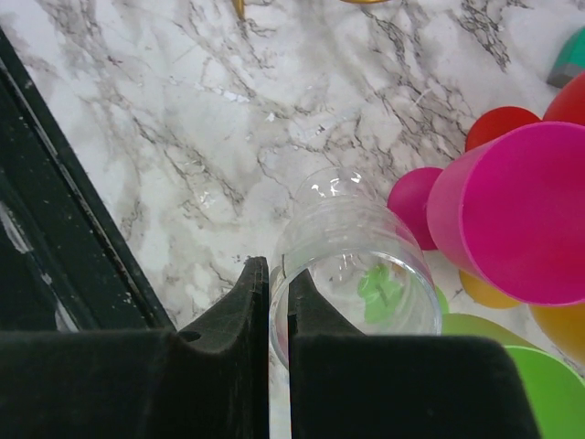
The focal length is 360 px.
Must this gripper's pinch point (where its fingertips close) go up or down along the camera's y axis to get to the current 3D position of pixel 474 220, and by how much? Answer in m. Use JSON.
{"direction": "up", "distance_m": 0.020}

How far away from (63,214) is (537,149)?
1.246 ft

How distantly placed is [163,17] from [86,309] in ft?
0.928

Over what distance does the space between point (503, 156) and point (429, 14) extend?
0.195 meters

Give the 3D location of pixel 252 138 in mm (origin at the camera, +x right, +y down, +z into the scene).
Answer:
(-39, -76, 326)

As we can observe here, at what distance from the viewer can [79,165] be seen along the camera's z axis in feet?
1.102

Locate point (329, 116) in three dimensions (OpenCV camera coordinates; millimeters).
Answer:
(31, -95, 323)

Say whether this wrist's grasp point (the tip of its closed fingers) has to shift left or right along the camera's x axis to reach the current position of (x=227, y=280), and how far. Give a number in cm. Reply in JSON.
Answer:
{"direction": "left", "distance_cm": 5.8}

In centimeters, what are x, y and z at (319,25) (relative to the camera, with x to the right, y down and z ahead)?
(2.2, -17.6, 31.8)

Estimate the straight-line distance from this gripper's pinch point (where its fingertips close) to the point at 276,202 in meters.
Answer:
0.184

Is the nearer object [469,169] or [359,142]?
[469,169]

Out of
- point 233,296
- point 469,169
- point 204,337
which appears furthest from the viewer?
point 469,169

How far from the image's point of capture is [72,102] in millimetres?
330

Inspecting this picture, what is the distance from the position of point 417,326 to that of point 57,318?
343 mm

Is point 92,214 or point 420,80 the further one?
point 92,214

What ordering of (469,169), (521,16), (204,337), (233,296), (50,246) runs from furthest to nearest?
(50,246)
(521,16)
(469,169)
(233,296)
(204,337)

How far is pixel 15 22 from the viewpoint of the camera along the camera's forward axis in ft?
1.076

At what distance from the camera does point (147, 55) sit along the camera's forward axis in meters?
0.325

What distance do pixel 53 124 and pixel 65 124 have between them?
0.013 m

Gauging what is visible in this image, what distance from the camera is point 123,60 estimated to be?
1.070 feet

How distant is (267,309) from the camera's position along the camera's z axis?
0.114 m

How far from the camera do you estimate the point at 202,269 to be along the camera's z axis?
0.336 m

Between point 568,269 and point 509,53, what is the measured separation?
0.225 metres

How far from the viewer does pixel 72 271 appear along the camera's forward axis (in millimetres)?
341

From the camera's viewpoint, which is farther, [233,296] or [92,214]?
[92,214]

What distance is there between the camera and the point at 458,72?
0.316m

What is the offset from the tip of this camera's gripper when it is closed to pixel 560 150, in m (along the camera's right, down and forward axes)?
(0.135, -0.054, 0.023)
